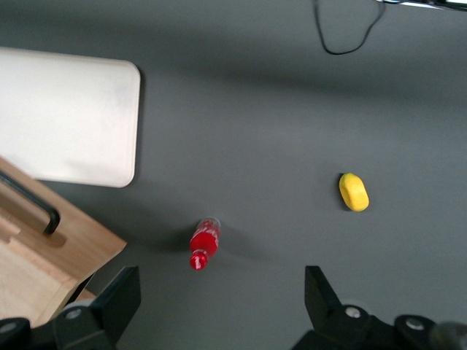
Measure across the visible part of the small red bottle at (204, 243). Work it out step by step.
Physical size ≈ 4.9 cm
Opposite edges: (192, 237), (216, 249)
Size in pixels = √((216 - 192)² + (249 - 237)²) = 27 px
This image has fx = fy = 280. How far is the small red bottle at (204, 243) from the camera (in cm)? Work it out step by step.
Depth = focal length × physical size / size in pixels = 280 × 4.9 / 27 = 50.8 cm
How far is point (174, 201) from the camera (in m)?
0.638
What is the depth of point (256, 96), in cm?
61.2
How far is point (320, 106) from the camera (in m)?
0.615
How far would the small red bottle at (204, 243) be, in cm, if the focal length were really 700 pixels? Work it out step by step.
Depth = focal length × physical size / size in pixels = 700 × 4.9 / 27 = 127.0 cm
